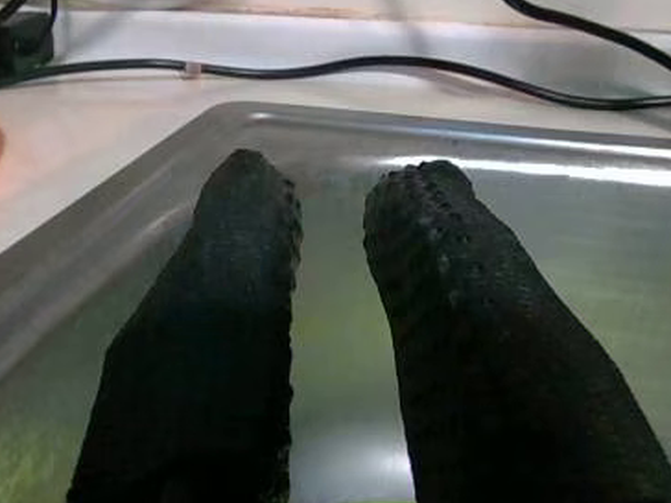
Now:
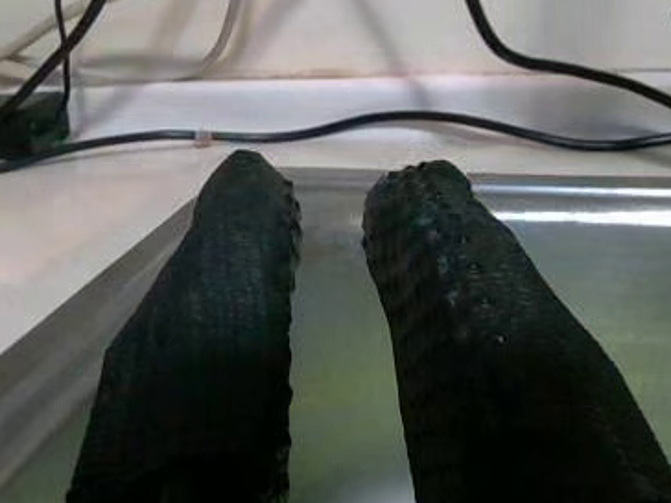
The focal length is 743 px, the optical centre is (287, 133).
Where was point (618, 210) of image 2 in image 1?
[611, 168]
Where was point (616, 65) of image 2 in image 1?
[621, 23]
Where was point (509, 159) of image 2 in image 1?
[505, 111]
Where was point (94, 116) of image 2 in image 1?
[81, 40]
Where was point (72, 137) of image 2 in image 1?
[57, 60]
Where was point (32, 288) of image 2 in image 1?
[12, 205]
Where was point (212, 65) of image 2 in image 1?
out of view
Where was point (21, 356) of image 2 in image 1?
[1, 271]
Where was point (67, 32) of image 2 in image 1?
out of view
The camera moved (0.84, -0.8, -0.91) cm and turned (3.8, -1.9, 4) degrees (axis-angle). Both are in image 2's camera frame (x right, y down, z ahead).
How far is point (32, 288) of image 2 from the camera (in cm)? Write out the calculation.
In image 1: (12, 205)
Lens distortion: small
Without the rotation = (12, 205) rotated by (-3.8, 1.9, -4) degrees = (45, 272)
Disparity in y = 272 − 288 = -16 px
Pixels from centre = 272 − 133 = 139 px
Depth = (focal length × move down − pixels from centre × move ahead) / disparity = (743 × (-0.8) − 139 × (-0.91)) / (-16) = (-594.4 − (-126.49)) / (-16) = -467.91 / (-16) = 29.2 cm
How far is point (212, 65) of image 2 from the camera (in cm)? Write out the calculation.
In image 1: out of view, so can't triangulate
Estimated depth ≈ 47.7 cm
